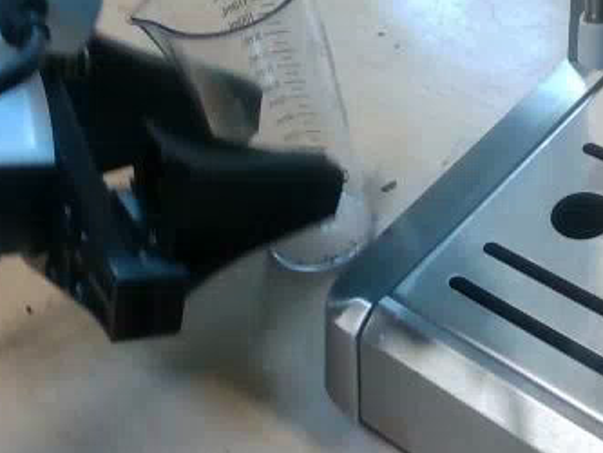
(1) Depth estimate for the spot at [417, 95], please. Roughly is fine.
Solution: about 18 in
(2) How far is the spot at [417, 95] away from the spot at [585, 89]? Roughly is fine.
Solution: about 4 in
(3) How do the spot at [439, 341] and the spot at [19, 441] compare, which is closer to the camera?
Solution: the spot at [439, 341]
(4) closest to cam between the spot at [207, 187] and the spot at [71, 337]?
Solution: the spot at [207, 187]
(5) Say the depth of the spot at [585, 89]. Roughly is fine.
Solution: about 14 in
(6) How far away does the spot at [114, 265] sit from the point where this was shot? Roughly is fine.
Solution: about 11 in
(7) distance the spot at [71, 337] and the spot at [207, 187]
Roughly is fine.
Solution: about 5 in
